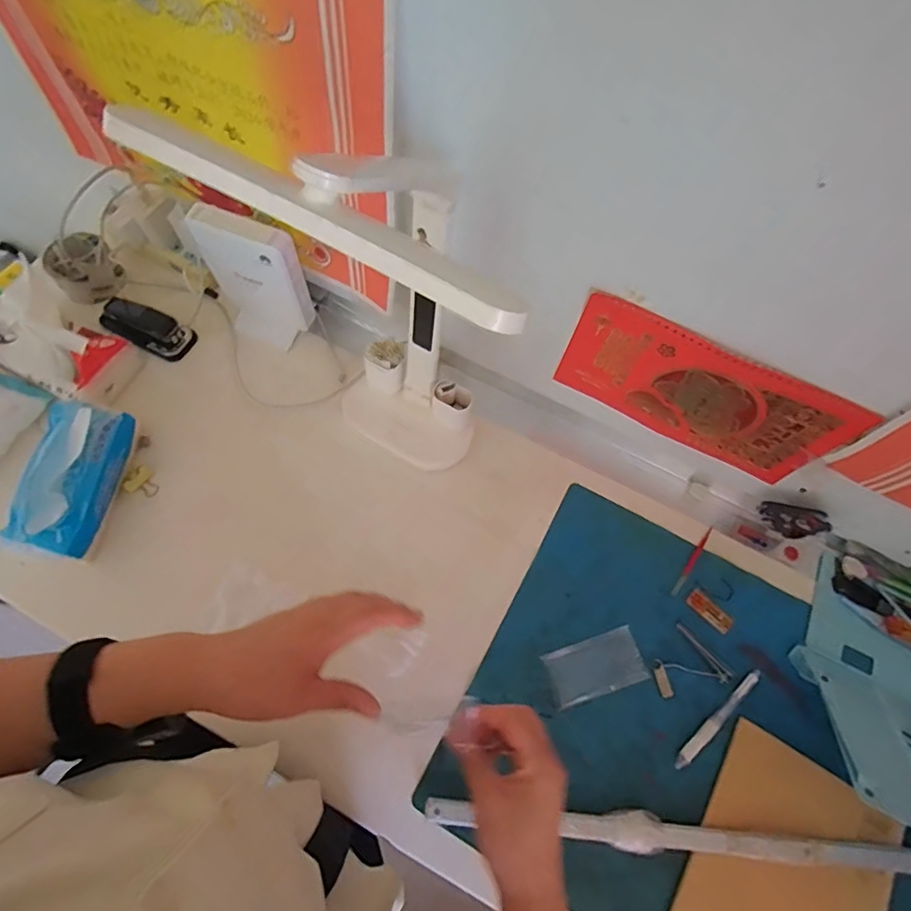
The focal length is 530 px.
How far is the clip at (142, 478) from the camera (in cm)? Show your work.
Opposite edges: (121, 485), (158, 485)
Real span across the line of sight ≈ 4.3 cm
Apparent span = 158 − 121 = 37 px
Depth = focal length × real span ÷ apparent span = 530 × 4.3 ÷ 37 = 61.6 cm
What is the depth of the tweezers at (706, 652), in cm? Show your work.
Opposite edges: (675, 624), (730, 681)
Real span across the line of sight ≈ 8.7 cm
Apparent span = √((730 − 675)² + (681 − 624)²) = 79 px
Depth = focal length × real span ÷ apparent span = 530 × 8.7 ÷ 79 = 58.4 cm
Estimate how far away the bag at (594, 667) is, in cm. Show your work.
Opposite edges: (550, 684), (639, 651)
Real span across the line of sight ≈ 10.3 cm
Apparent span = √((639 − 550)² + (684 − 651)²) = 95 px
Depth = focal length × real span ÷ apparent span = 530 × 10.3 ÷ 95 = 57.5 cm
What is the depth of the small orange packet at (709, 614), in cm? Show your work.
Opposite edges: (689, 592), (730, 630)
Real span across the line of sight ≈ 6.3 cm
Apparent span = √((730 − 689)² + (630 − 592)²) = 56 px
Depth = focal length × real span ÷ apparent span = 530 × 6.3 ÷ 56 = 59.6 cm
